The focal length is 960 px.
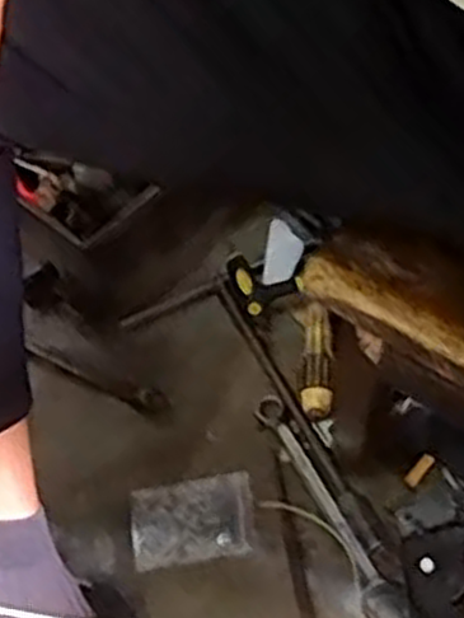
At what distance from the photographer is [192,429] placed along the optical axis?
80.7 centimetres

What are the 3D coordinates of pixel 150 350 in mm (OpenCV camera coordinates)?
(-73, 38, 873)

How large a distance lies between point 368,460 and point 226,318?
0.198 metres

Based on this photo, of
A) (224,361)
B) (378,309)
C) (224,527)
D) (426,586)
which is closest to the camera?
(378,309)

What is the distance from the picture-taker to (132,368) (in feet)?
2.822

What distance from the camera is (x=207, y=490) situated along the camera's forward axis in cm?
77.7

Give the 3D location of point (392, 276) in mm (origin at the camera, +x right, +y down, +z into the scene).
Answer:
(92, -18, 545)

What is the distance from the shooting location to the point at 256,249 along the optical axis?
0.887 meters

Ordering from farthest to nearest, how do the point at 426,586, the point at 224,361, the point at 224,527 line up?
the point at 224,361, the point at 224,527, the point at 426,586

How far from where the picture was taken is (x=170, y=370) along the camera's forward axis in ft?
2.808

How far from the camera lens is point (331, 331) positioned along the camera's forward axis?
0.810 meters

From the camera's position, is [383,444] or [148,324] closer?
[383,444]

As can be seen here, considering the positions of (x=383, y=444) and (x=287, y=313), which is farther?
(x=287, y=313)

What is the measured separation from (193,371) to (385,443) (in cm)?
18.4

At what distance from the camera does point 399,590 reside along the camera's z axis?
705 mm

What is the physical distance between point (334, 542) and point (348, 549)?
0.012m

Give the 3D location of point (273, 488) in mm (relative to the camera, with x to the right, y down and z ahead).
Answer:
(34, 145, 770)

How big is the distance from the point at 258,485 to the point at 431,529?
0.477 feet

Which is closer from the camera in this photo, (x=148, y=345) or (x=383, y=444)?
(x=383, y=444)

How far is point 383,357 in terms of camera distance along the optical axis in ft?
1.966

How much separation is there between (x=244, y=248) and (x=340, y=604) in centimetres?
33.7

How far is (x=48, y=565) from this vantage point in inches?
25.47

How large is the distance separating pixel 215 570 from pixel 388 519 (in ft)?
0.458
